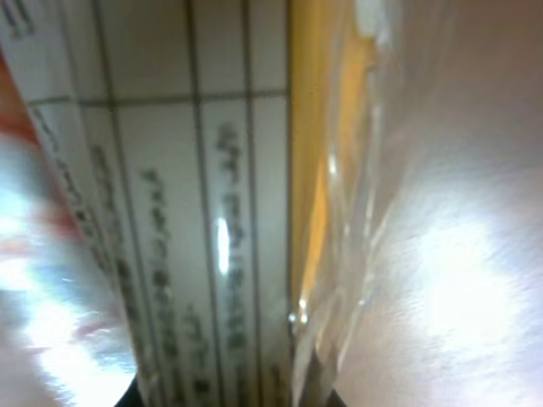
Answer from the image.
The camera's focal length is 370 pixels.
(1) Nearer to camera: the spot at (404, 31), or the spot at (407, 332)?
Solution: the spot at (404, 31)
(2) Now find how far the spot at (441, 331) is from the spot at (407, 332). (in mm) Roughly is fine.
Solution: approx. 24 millimeters
(3) Estimate the camera's range to the spot at (379, 375). (in mm) Roughly is fine.
Solution: approx. 286 millimeters
